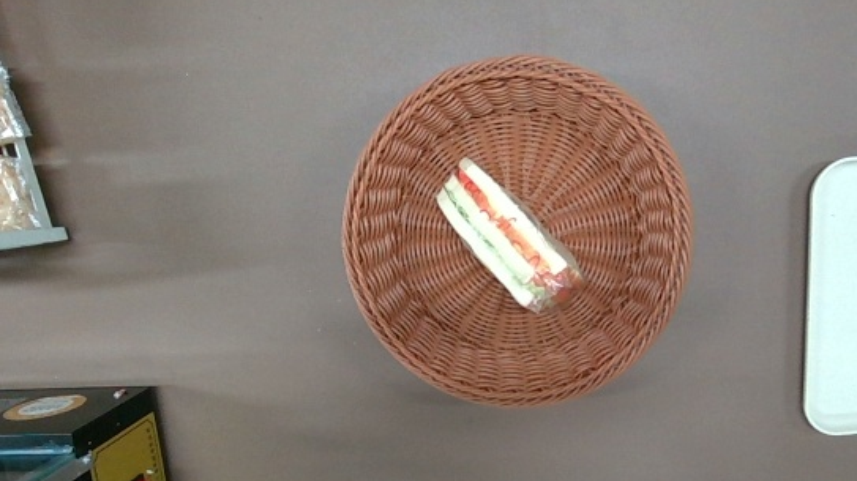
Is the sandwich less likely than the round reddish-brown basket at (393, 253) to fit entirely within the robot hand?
No.
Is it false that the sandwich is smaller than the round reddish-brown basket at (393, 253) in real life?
No.
